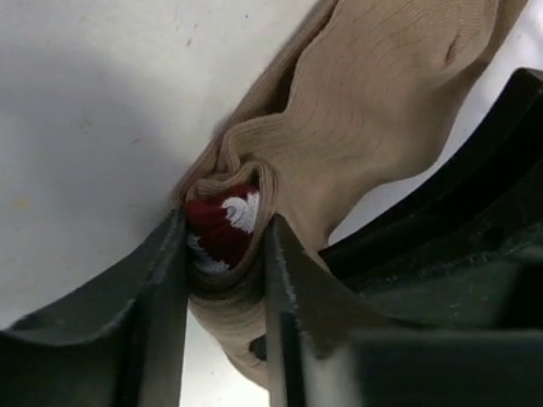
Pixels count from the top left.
Measured from the camera, the point at (220,362) is 216 mm away.
Measured from the camera, the point at (10,166) is 116 mm away.
The vector from the point at (78,167) to the sock at (403,60) has a length of 101 mm.
distance from the point at (10,166) to the point at (495,87) is roughly 192 mm
